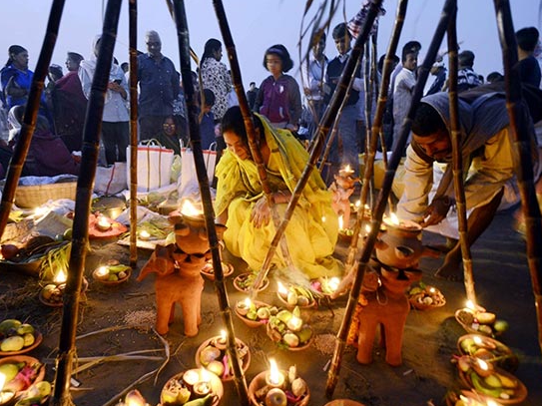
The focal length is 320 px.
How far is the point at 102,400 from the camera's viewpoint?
1.94 meters

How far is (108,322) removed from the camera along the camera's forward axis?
2.67 metres

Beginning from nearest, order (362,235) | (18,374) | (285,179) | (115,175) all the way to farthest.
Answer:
(18,374) < (285,179) < (362,235) < (115,175)

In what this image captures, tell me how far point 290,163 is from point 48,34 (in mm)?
2122

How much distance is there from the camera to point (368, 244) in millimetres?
1773

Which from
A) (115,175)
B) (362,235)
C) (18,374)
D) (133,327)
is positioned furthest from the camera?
(115,175)

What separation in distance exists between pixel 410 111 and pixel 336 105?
0.45 metres

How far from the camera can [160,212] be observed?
5.70 meters

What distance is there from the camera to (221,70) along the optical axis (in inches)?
288

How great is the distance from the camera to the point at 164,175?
20.9ft

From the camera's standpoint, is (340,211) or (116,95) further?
(116,95)

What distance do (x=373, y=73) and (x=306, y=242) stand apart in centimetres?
180

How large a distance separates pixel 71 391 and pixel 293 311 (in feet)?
5.33

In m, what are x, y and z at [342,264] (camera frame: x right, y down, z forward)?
(0.86, 0.74, 3.83)

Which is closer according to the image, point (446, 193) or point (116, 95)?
point (446, 193)

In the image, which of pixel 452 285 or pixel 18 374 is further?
pixel 452 285

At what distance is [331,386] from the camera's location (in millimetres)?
2016

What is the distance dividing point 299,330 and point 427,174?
2.36 metres

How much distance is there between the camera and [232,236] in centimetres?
370

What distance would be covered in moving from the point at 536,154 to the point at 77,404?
431 cm

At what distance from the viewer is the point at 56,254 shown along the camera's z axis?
3230 millimetres

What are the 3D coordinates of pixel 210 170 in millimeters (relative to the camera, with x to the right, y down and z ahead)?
(-1212, -653, 6220)

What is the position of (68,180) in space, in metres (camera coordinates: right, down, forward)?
(-3.81, -0.43, 5.81)
